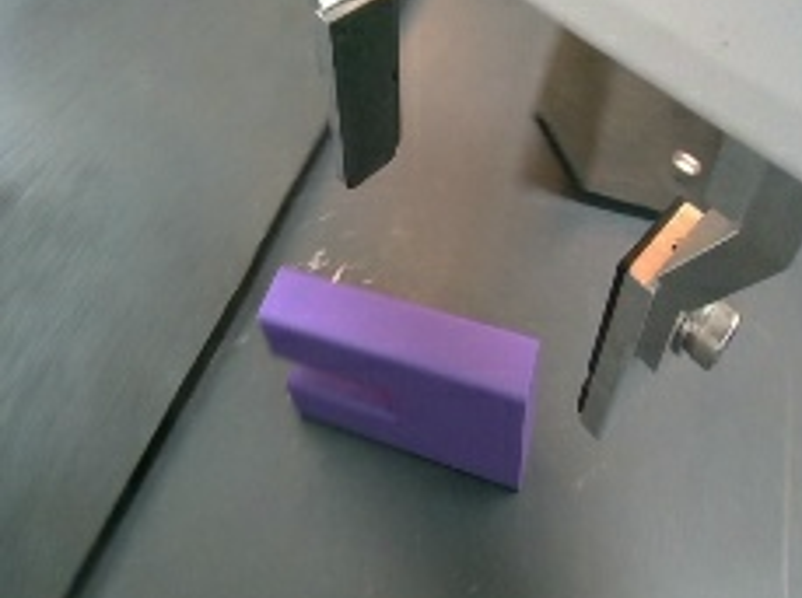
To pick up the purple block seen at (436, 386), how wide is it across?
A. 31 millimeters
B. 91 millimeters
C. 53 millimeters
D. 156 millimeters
C.
